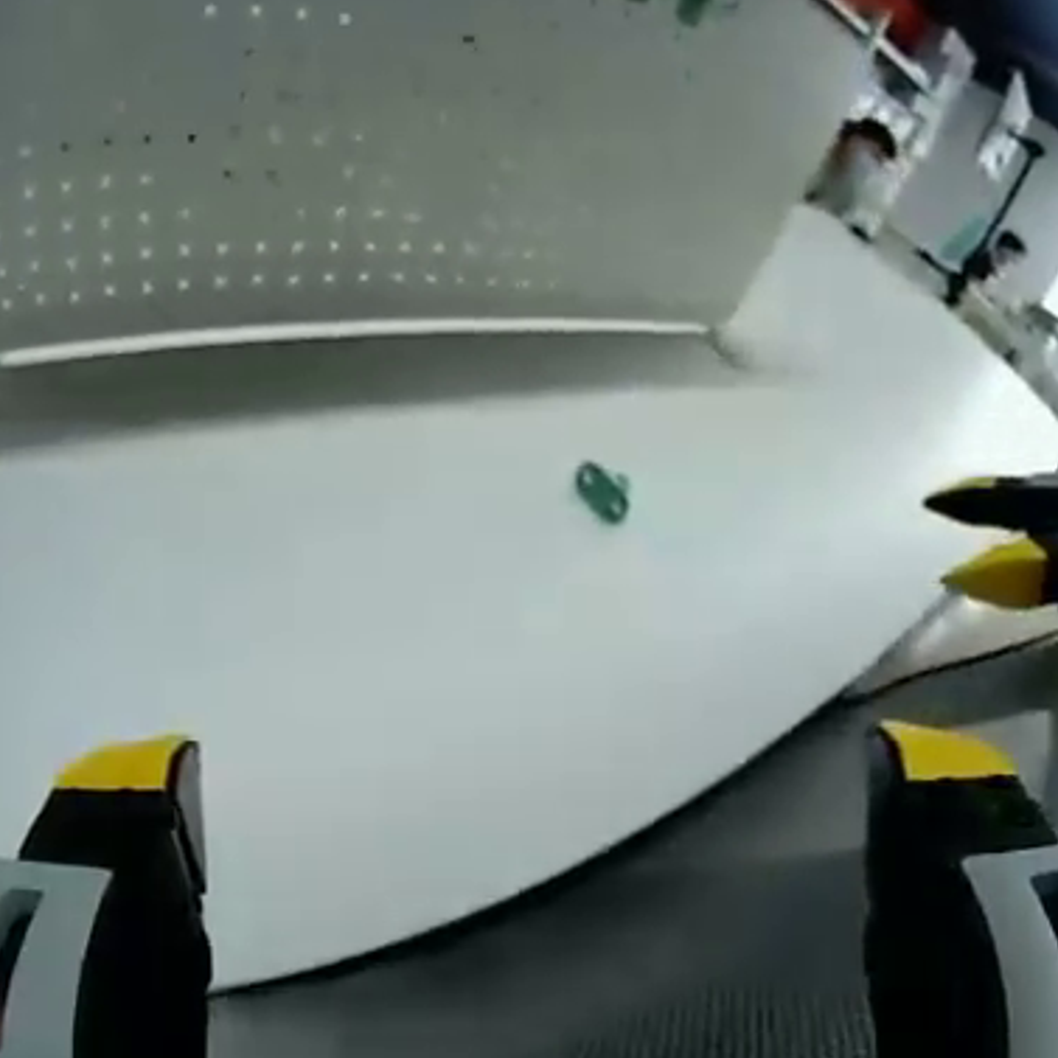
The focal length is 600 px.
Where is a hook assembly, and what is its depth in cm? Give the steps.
Position in the image: (601, 495)
Edges: (580, 466), (627, 514)
Size in pixels = sqrt((627 - 580)^2 + (514 - 466)^2) = 67 px
Actual size ≈ 4.3 cm
Depth = focal length * actual size / size in pixels = 600 * 4.3 / 67 = 38.5 cm
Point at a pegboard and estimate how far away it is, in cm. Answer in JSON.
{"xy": [326, 88], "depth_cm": 28.4}
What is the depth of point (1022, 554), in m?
0.197
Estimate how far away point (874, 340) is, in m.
0.885
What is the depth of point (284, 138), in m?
0.296
